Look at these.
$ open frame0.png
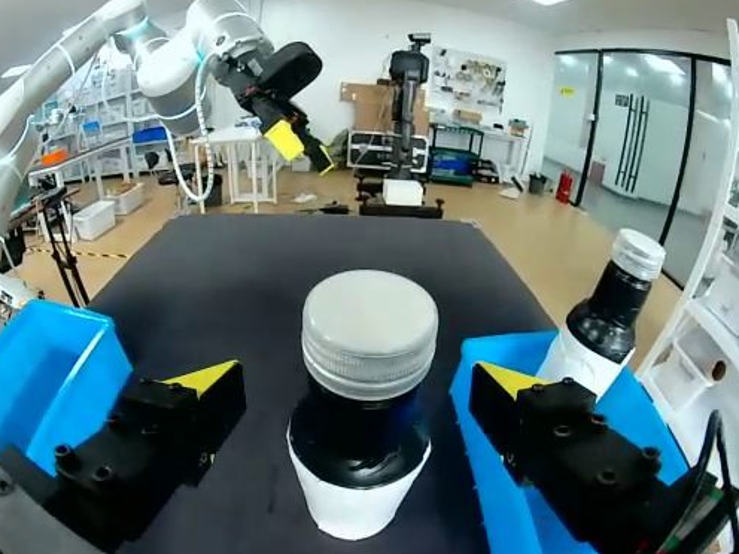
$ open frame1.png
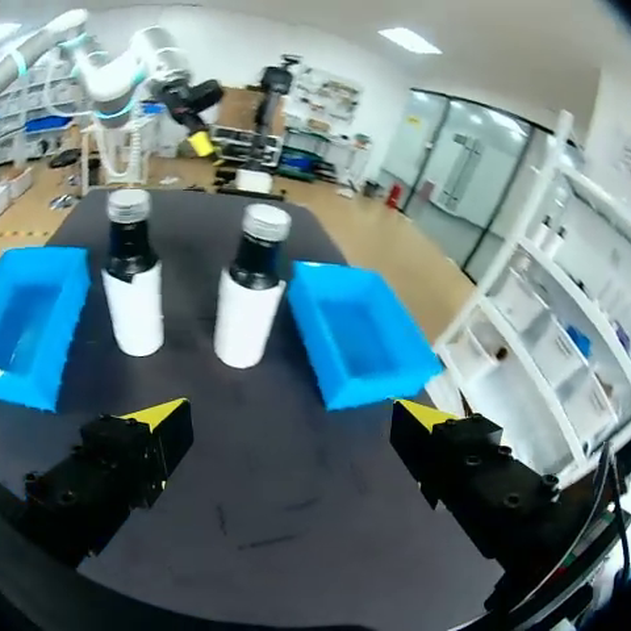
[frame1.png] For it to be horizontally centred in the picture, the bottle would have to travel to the right.
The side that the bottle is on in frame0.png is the right.
